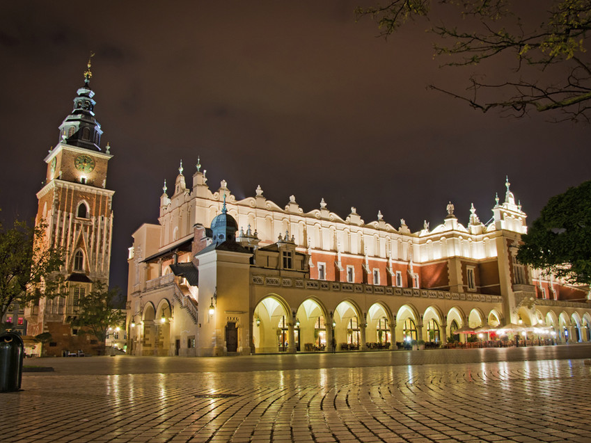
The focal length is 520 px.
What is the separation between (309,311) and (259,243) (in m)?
11.1

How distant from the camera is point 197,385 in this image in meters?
10.8

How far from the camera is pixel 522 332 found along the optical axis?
5619 cm

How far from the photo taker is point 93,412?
6874 mm

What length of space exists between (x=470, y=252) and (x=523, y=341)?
50.9 feet

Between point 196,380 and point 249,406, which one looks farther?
point 196,380

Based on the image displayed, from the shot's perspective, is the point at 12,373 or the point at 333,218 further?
the point at 333,218

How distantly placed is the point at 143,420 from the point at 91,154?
68938 millimetres

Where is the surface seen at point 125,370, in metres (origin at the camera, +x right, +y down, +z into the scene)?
(-5.76, 5.06, 17.67)

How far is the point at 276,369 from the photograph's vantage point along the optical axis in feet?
54.1

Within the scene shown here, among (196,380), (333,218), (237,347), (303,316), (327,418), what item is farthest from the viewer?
(333,218)

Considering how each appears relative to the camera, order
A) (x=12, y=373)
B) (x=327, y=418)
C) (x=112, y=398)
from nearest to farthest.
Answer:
(x=327, y=418) < (x=112, y=398) < (x=12, y=373)

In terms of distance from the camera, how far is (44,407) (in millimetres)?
7653

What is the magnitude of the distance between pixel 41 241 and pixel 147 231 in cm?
3062

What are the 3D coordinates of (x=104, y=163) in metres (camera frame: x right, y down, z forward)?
(-25.80, -7.78, 70.21)

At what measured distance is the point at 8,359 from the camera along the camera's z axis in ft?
33.1

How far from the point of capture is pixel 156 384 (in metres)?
11.3

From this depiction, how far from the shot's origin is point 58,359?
39.8 m

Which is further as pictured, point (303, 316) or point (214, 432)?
point (303, 316)

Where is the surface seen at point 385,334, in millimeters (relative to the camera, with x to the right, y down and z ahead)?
(9068, 11303, 51825)

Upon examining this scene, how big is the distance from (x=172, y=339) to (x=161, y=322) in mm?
4295

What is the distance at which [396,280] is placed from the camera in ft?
208

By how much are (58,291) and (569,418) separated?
214 ft
